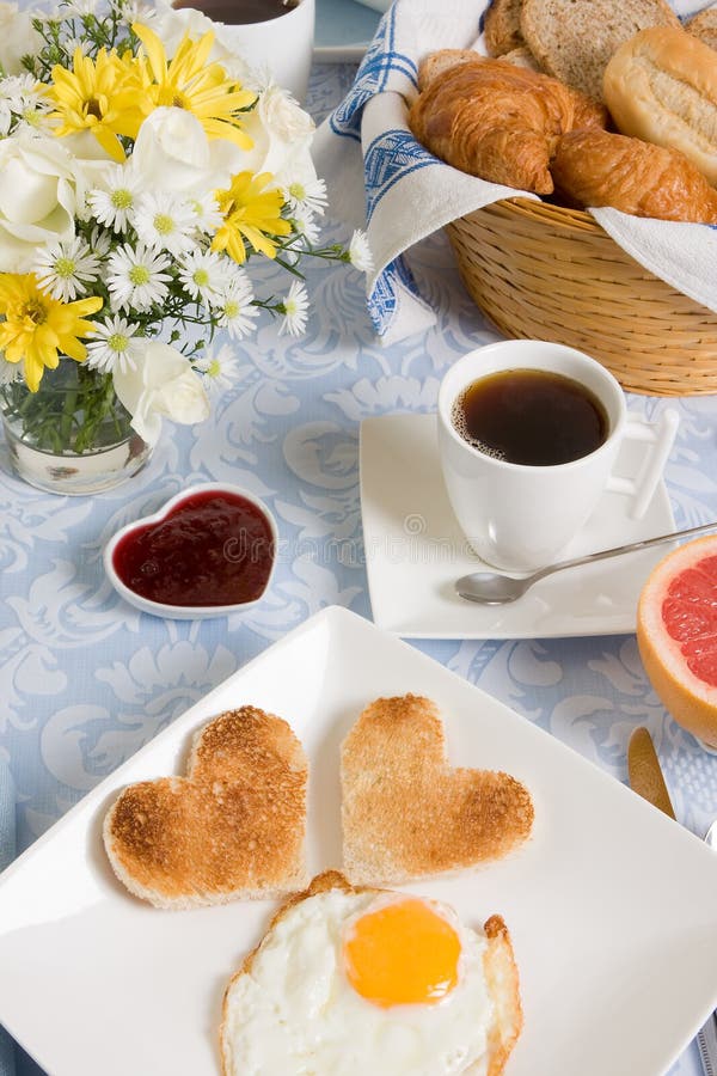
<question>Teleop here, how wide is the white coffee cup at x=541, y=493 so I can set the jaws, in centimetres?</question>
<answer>around 9.6 cm</answer>
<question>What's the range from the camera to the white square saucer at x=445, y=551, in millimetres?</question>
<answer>around 808 mm</answer>
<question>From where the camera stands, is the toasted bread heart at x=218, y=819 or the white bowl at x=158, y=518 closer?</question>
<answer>the toasted bread heart</answer>
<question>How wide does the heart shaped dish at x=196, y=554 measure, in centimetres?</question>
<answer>around 8.4 cm</answer>
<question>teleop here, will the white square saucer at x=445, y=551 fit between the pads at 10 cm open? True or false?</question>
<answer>false</answer>
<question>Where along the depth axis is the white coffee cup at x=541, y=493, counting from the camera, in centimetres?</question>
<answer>around 75.3 cm</answer>
